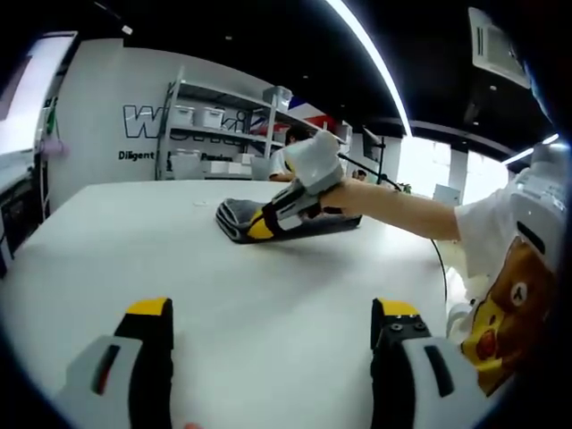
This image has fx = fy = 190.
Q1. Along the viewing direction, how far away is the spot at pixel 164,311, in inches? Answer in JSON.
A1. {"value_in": 3.1}

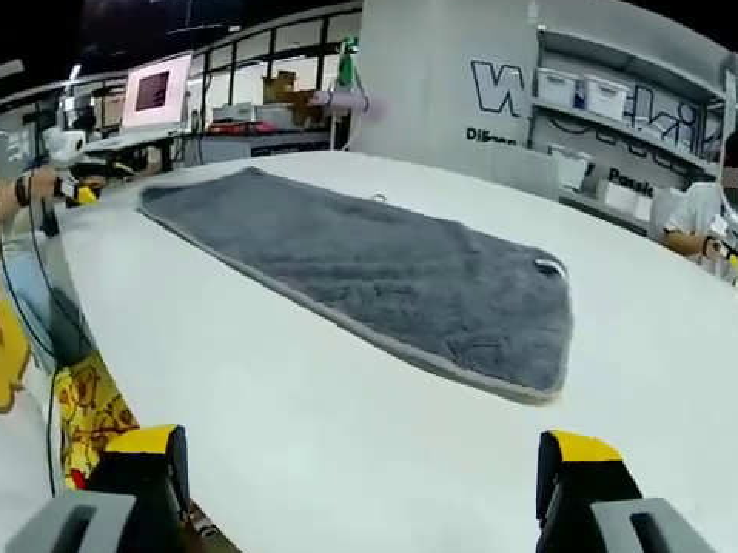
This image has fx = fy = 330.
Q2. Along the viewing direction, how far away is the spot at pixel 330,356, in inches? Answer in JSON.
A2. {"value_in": 9.1}

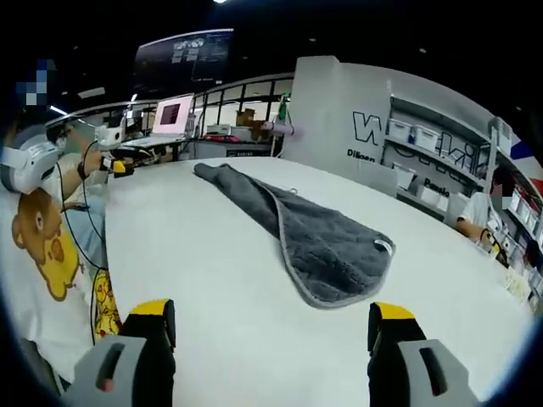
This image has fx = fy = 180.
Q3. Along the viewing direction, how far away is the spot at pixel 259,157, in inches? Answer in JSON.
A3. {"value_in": 49.9}

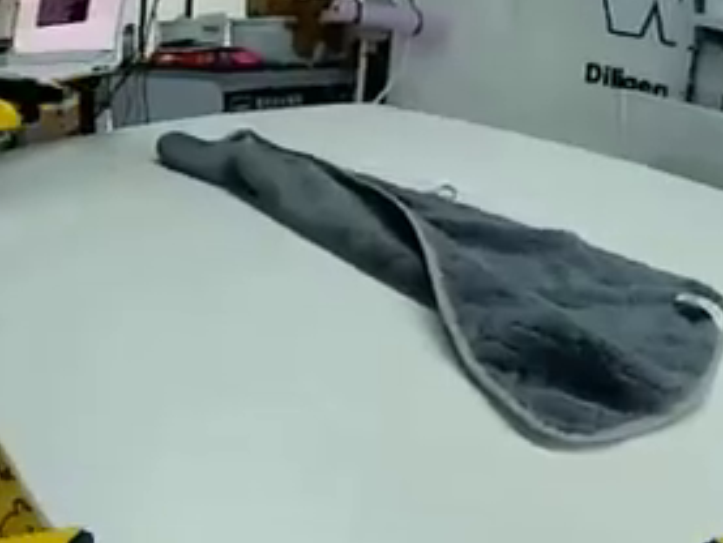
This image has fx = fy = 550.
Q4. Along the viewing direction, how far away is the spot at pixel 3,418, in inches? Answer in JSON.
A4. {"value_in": 9.4}

